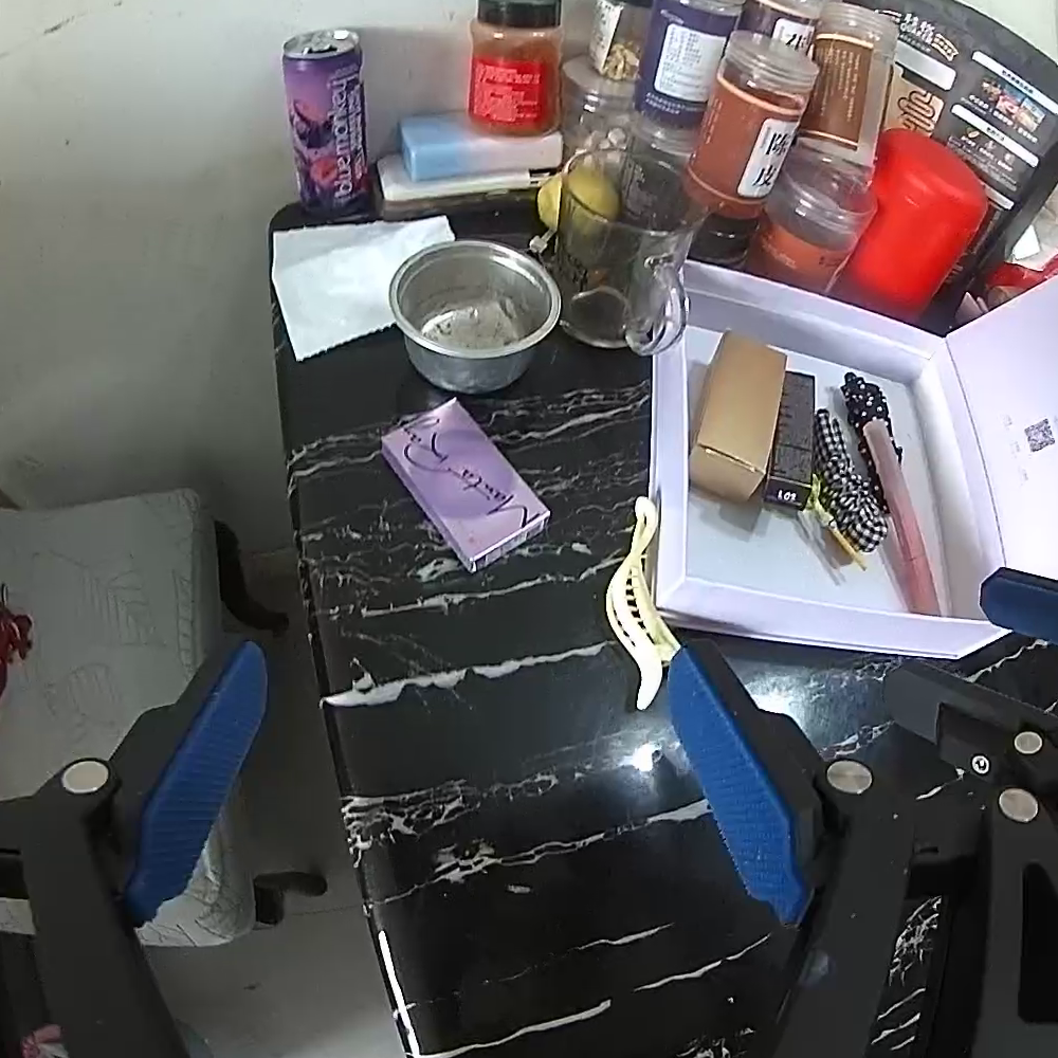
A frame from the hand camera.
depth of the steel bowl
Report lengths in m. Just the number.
0.416

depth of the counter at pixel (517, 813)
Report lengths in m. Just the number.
0.270

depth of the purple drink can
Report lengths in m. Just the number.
0.398

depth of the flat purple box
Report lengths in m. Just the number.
0.341

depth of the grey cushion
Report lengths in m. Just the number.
0.608

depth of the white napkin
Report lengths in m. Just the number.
0.420

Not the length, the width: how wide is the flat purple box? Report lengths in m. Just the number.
0.053

